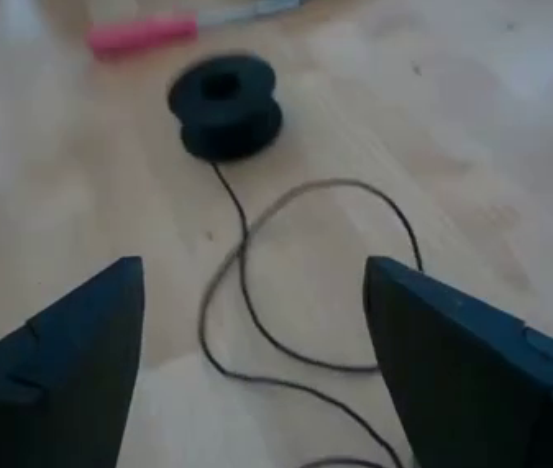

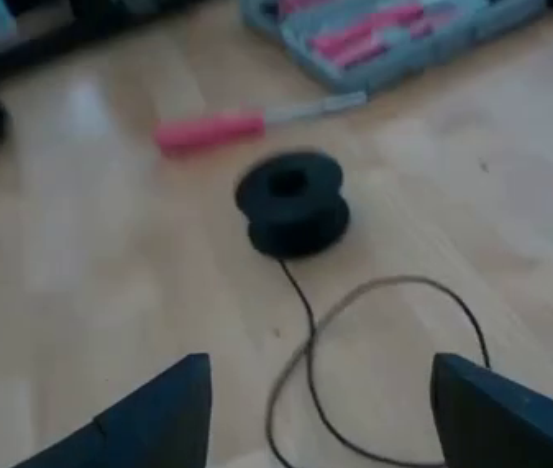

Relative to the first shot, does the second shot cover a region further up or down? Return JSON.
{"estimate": "up"}

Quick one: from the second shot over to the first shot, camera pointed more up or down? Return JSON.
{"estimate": "down"}

